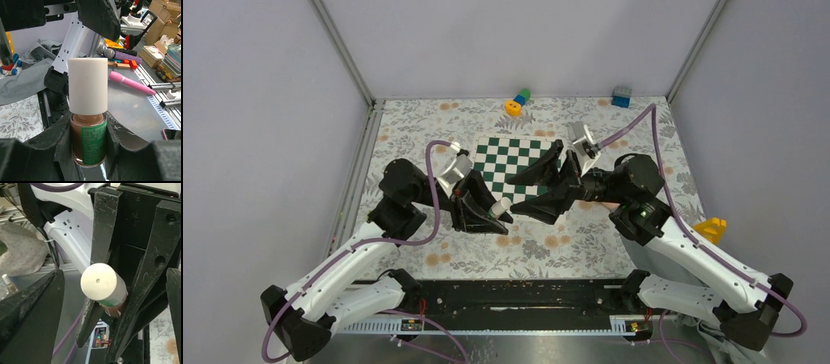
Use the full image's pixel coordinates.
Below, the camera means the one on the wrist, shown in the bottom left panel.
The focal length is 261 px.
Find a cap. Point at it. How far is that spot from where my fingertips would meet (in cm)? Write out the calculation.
Where the fingertips would meet: at (114, 273), depth ≈ 14.9 cm
Cap: at (101, 282), depth ≈ 15.7 cm
Ahead = object depth - fingertip depth = 15.7 - 14.9 = 0.8 cm
Right of the fingertips ≈ -0.8 cm
Down from the fingertips ≈ 0.7 cm
Straight-line distance = sqrt(ahead^2 + right^2 + down^2) = sqrt(0.8^2 + (-0.8)^2 + 0.7^2) = 1.3 cm
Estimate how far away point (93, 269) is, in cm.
16.2
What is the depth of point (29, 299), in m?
0.095
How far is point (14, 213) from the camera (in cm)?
132.6
